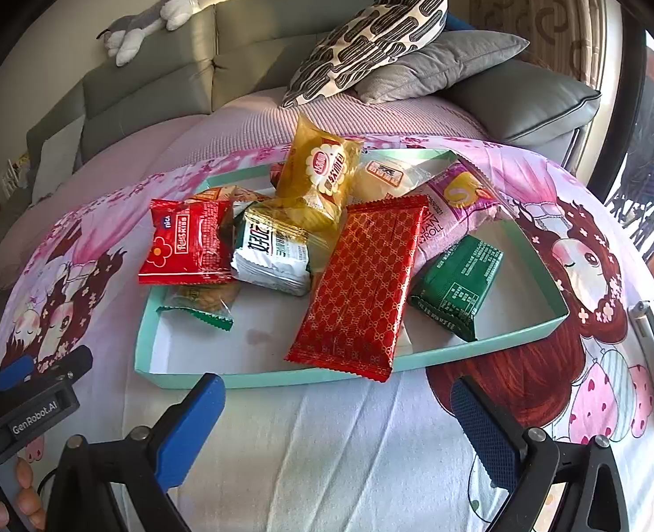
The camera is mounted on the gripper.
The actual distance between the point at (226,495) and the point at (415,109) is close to 606 mm.
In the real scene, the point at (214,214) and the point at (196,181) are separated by 214 mm, point to point.
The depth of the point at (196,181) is 350 mm.
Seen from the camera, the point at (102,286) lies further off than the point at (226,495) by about 130 mm.
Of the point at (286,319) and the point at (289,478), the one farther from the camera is the point at (286,319).
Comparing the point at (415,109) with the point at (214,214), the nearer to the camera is the point at (214,214).
